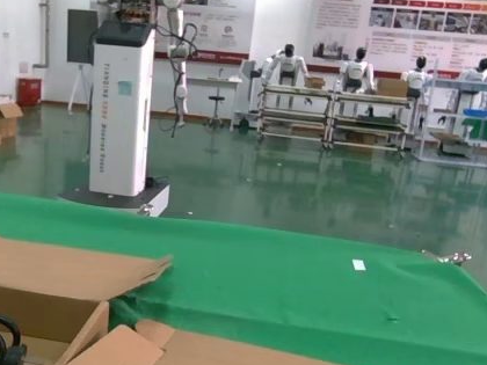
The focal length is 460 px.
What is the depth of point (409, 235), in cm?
313.7
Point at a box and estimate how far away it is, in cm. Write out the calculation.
Pixel: (390, 88)
Endpoints: (377, 86), (407, 89)
Apparent size = √((407 − 377)² + (89 − 86)²) = 30 px
Physical size ≈ 34.8 cm
Depth = focal length × physical size ÷ apparent size = 460 × 34.8 ÷ 30 = 533.6 cm
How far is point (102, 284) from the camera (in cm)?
51.7
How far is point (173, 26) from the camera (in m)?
2.785
